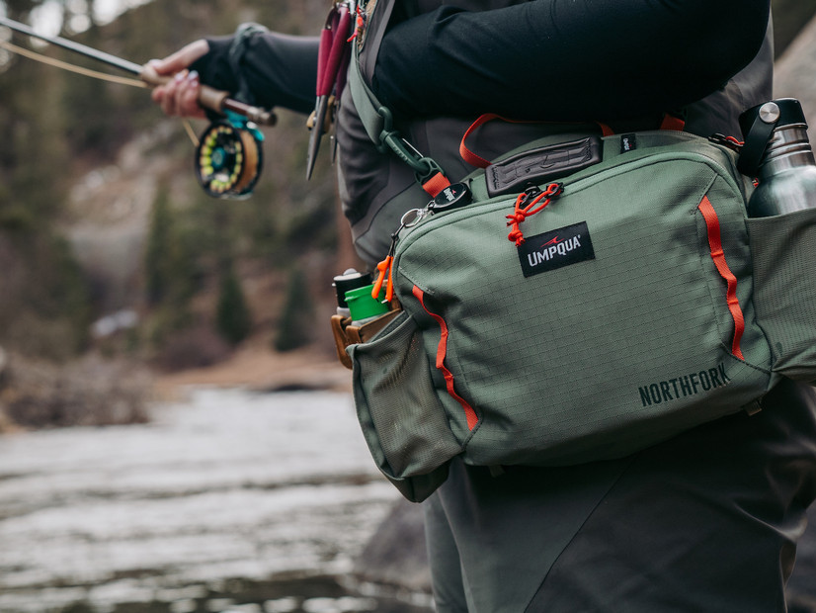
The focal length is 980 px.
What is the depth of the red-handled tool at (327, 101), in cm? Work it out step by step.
Edge pixels: (344, 0), (307, 180)
Real size across the line of sight ≈ 26.0 cm
Size in the image = √((344 - 307)² + (180 - 0)²) = 184 px
Depth = focal length · real size / size in the image = 980 · 26.0 / 184 = 138.5 cm
